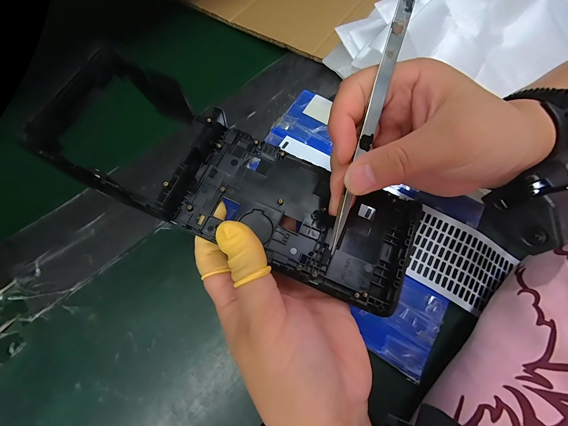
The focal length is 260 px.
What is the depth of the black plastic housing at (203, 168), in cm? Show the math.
Opposite edges: (50, 100), (407, 269)
Actual size: about 23.6 cm
Size in pixels = sqrt((407 - 50)^2 + (269 - 100)^2) = 395 px
Depth = focal length * actual size / size in pixels = 260 * 23.6 / 395 = 15.5 cm
